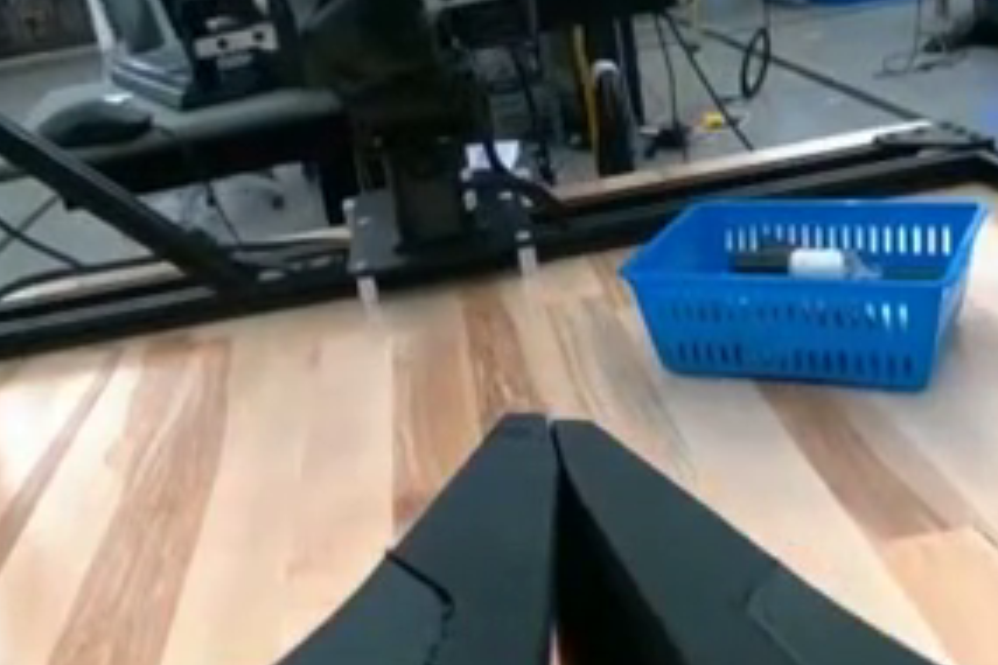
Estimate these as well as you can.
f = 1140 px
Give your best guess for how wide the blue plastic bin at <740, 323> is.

Around 146 mm.

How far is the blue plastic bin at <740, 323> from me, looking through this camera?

Around 527 mm.

